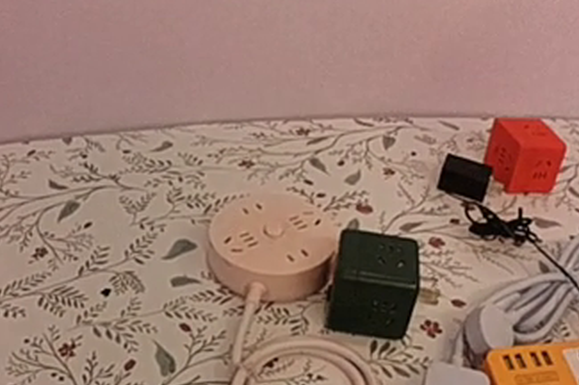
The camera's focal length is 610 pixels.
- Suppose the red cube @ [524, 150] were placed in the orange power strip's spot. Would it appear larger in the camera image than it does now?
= yes
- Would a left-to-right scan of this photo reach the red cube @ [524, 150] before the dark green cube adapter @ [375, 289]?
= no
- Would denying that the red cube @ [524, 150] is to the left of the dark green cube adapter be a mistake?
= no
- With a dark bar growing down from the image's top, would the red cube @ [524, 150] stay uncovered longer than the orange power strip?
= no
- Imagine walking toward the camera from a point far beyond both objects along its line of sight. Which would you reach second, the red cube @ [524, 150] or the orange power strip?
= the orange power strip
